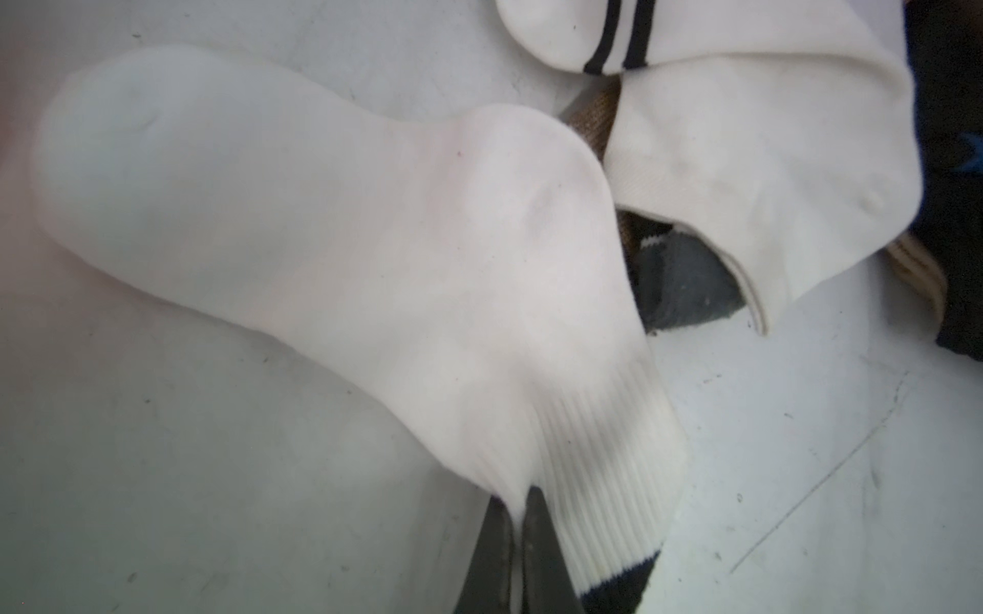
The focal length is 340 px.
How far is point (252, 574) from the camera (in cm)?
8.8
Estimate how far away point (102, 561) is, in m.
0.084
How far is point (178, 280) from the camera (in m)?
0.096
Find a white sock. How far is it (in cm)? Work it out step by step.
Position in the image: (418, 250)
Opposite edges: (327, 367), (503, 105)
Apparent span = √((503 - 327)² + (367 - 105)²) = 316 px
Physical span ≈ 9.5 cm
Distance from the camera = focal length · physical span / apparent span = 340 · 9.5 / 316 = 10.2 cm
